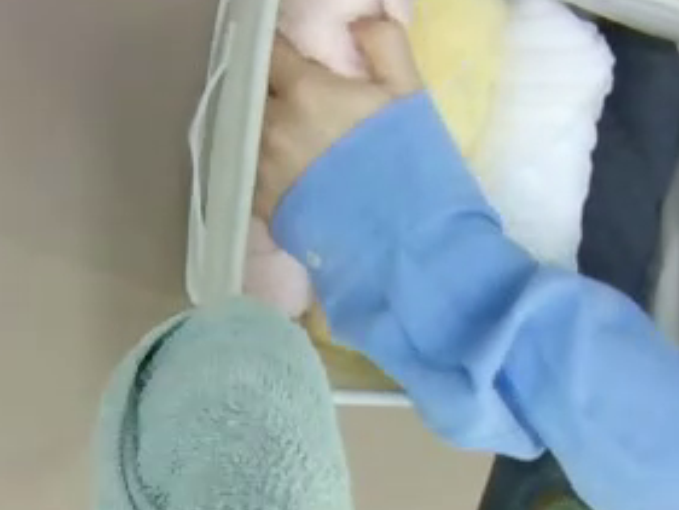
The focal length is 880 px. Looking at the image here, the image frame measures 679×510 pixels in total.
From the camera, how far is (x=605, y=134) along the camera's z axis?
1.615 feet

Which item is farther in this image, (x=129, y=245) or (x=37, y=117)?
(x=129, y=245)

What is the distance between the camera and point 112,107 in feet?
1.577

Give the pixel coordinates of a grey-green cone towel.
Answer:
[211, 494]

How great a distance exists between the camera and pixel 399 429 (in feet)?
2.006

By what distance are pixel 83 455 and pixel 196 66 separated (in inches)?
10.22

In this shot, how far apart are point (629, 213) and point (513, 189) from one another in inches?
3.56

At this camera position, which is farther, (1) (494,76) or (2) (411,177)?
(1) (494,76)

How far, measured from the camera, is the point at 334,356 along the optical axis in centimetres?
47.4

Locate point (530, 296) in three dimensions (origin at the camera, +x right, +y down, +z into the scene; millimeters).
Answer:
(84, 17, 377)

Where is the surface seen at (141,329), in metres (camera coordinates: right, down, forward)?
(-0.121, 0.045, 0.528)

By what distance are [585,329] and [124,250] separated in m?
0.273

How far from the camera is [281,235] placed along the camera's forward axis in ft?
1.368

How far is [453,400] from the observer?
15.40 inches

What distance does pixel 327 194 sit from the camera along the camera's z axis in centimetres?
39.9

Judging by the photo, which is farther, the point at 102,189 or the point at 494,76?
the point at 102,189

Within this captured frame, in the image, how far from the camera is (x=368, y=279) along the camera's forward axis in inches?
15.60

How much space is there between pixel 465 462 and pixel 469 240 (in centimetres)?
30.3
